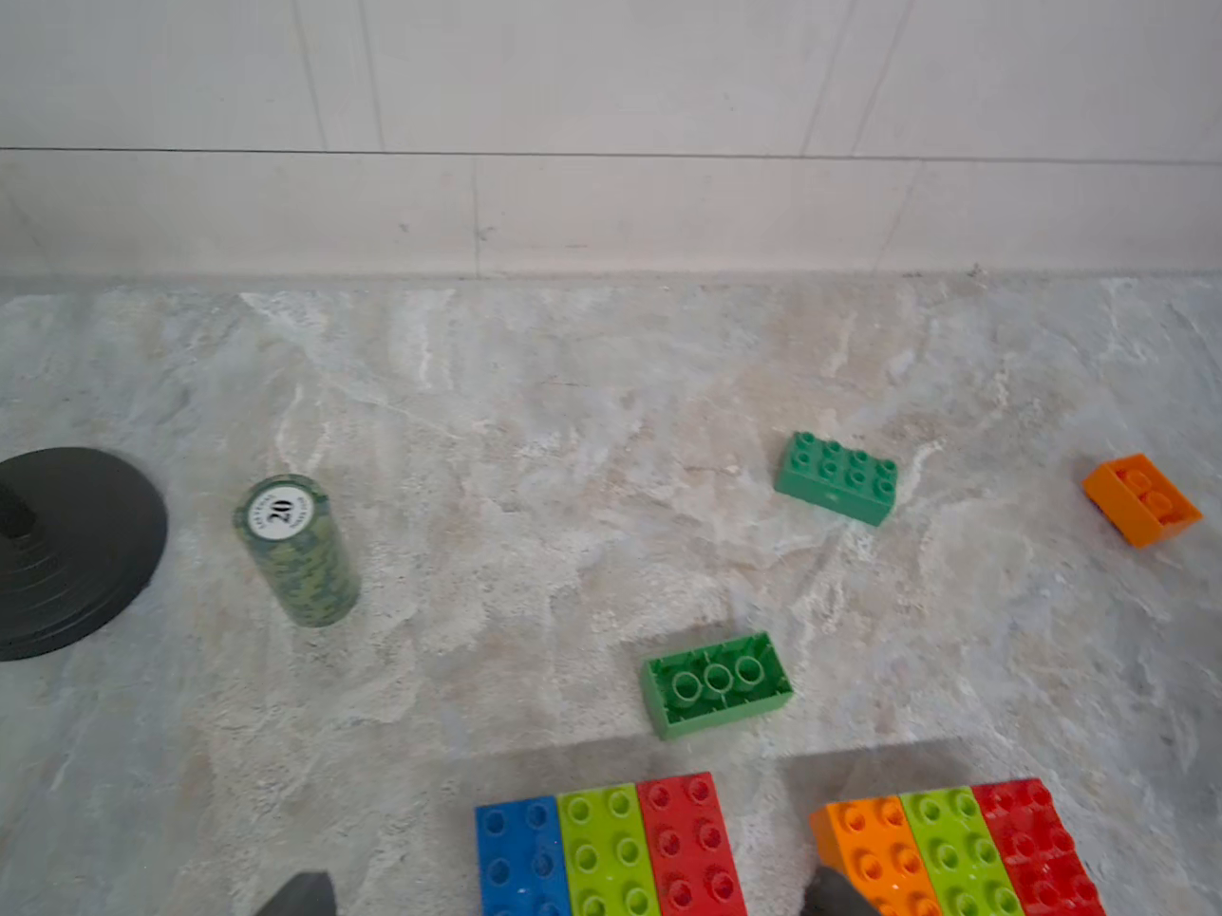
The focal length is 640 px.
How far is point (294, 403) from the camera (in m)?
0.392
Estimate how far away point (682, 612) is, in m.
0.330
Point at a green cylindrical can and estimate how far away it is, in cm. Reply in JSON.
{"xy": [295, 547], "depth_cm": 26.5}
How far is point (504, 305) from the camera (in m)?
0.453
